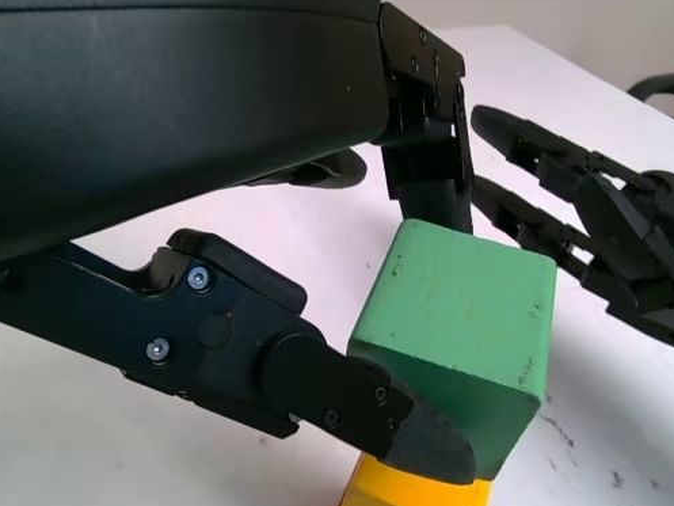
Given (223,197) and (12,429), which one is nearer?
(12,429)

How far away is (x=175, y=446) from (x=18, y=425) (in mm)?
76

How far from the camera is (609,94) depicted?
63.5 centimetres

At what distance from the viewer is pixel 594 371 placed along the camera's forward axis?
1.082 ft

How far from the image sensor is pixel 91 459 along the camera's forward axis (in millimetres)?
252

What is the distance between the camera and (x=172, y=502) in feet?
0.80

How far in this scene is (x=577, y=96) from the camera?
616 mm

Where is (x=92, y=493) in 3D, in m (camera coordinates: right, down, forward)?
(-0.111, 0.109, 0.242)

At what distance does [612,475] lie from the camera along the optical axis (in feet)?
0.92

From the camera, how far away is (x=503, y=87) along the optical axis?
60.7 centimetres

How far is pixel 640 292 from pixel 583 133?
36.5 cm

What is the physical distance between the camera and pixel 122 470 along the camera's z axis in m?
0.25

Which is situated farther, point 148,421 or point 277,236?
point 277,236

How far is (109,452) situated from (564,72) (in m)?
0.66

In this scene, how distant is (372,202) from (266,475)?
0.23 m

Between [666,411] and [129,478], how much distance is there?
301mm

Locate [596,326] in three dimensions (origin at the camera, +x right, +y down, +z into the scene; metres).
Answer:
(0.176, 0.050, 0.357)

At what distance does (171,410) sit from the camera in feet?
0.90

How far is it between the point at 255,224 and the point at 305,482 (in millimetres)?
181

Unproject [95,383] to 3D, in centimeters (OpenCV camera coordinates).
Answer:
(-12.6, 6.8, 27.9)
